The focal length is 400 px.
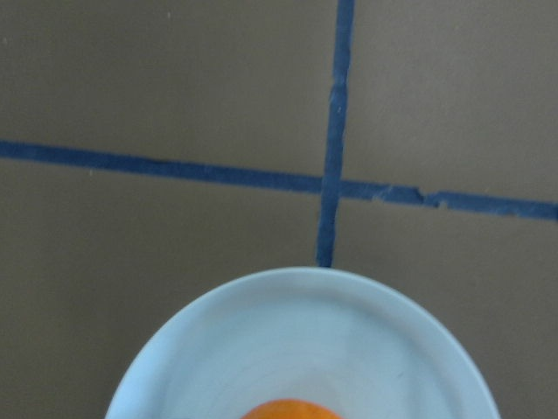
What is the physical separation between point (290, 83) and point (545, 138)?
0.481 ft

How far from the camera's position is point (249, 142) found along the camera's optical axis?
0.227 metres

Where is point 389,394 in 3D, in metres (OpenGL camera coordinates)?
(0.055, -0.092, -0.202)

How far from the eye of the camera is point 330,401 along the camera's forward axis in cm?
20.3

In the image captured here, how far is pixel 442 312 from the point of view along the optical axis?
0.698 ft

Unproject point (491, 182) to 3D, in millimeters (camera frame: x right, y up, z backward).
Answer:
(117, 15, -223)

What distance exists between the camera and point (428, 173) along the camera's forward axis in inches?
8.81

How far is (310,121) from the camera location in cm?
22.9

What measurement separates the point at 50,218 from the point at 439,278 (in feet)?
0.700

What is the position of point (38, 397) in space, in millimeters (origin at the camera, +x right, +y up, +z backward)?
(-125, -97, -209)

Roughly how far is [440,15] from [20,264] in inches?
10.90

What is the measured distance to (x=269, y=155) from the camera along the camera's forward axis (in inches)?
8.90

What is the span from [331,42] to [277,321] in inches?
6.33

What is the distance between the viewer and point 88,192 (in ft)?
0.734

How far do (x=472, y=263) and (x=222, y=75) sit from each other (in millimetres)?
174

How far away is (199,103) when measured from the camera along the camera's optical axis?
0.231 meters

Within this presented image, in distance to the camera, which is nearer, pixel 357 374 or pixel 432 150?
pixel 357 374

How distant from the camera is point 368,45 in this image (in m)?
0.236

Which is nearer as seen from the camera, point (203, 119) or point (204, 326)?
point (204, 326)

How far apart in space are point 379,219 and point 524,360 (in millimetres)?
104

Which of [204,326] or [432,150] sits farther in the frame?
[432,150]
